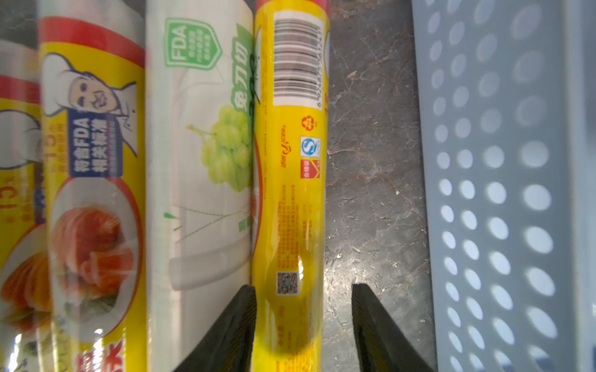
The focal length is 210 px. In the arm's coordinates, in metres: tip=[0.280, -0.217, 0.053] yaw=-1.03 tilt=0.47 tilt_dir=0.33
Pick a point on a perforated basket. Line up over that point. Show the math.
Perforated basket: at (506, 58)
Going straight down, the gripper lands at: (299, 292)
Gap right in the image ≈ 0.083 m
Gap up in the image ≈ 0.098 m
Image right, in the arm's axes = (cos(yaw), sin(yaw)) = (cos(-1.03), sin(-1.03)) = (0.515, -0.857)
Image up, in the arm's axes = (-sin(yaw), cos(yaw)) = (0.857, 0.515)
Move = gap right × image right + gap up × image up = 0.083 × (0.515, -0.857) + 0.098 × (0.857, 0.515) = (0.127, -0.021) m
New position = tip + move = (0.280, -0.217) + (0.127, -0.021) = (0.407, -0.238) m
Distance to move = √(0.127² + (-0.021)²) = 0.129 m
Lined up already (within 0.02 m)? 0.129 ≥ 0.02, so no
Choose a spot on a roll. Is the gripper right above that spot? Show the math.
Roll: at (199, 34)
Going straight down, the gripper lands at: (299, 292)
Gap right in the image ≈ -0.042 m
Gap up in the image ≈ 0.107 m
Image right, in the arm's axes = (cos(yaw), sin(yaw)) = (cos(-1.03), sin(-1.03)) = (0.515, -0.857)
Image up, in the arm's axes = (-sin(yaw), cos(yaw)) = (0.857, 0.515)
Move = gap right × image right + gap up × image up = -0.042 × (0.515, -0.857) + 0.107 × (0.857, 0.515) = (0.070, 0.091) m
New position = tip + move = (0.280, -0.217) + (0.070, 0.091) = (0.350, -0.126) m
Distance to move = √(0.070² + 0.091²) = 0.115 m
Lined up (within 0.02 m)? 0.115 ≥ 0.02, so no
